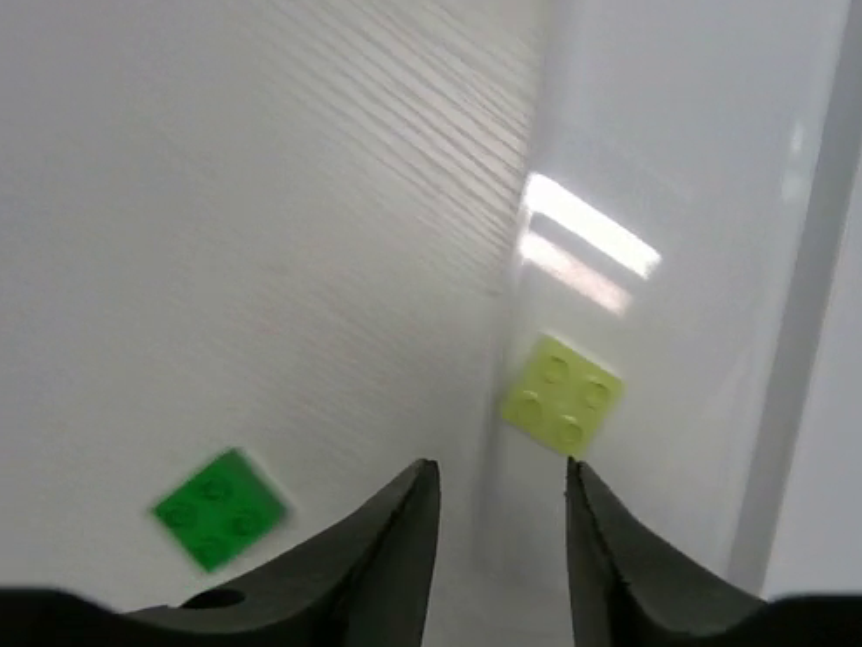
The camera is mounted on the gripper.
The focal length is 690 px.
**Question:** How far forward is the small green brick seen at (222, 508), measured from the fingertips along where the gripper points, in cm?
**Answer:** Close to 4.2 centimeters.

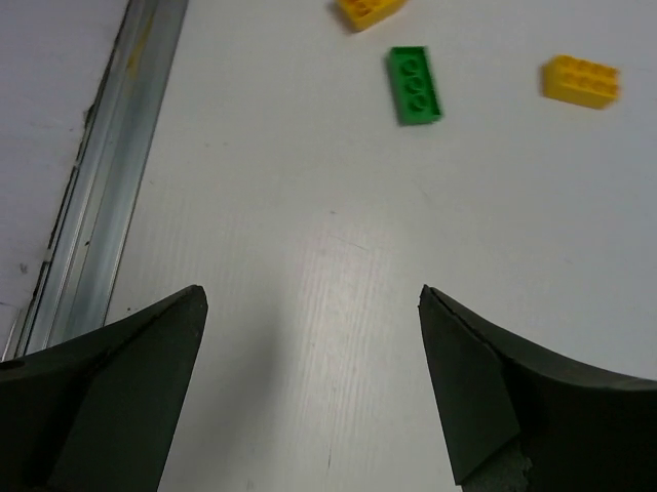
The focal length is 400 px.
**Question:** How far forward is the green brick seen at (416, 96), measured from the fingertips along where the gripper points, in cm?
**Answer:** Close to 22.0 centimeters.

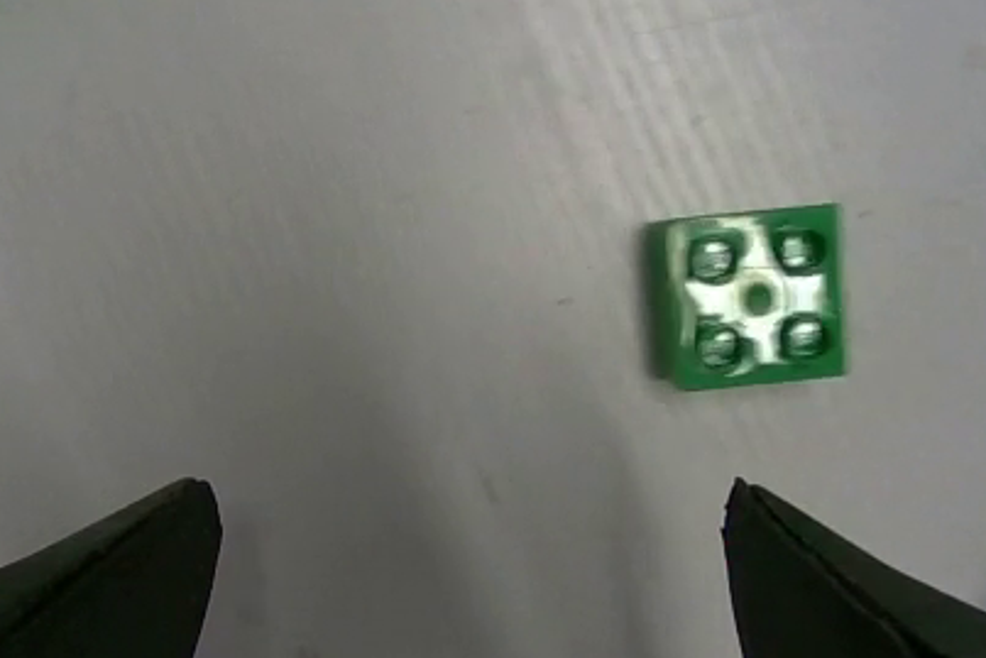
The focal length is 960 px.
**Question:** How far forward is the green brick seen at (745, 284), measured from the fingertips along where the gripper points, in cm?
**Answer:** Close to 4.3 centimeters.

